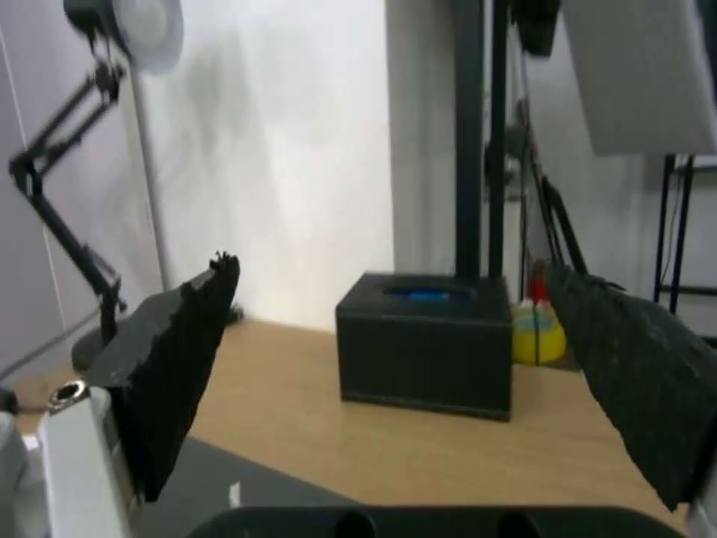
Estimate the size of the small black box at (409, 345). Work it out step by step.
Real span: about 19.9 cm
Edge pixels: (338, 343), (511, 349)
Apparent span = sqrt((511 - 338)^2 + (349 - 343)^2) = 173 px
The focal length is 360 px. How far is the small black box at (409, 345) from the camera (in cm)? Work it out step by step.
Distance from the camera = focal length * real span / apparent span = 360 * 19.9 / 173 = 41.4 cm
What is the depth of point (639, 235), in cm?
222.5
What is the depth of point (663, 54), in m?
1.099
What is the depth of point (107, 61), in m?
0.549
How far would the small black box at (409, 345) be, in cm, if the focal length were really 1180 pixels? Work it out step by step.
Distance from the camera = focal length * real span / apparent span = 1180 * 19.9 / 173 = 135.7 cm
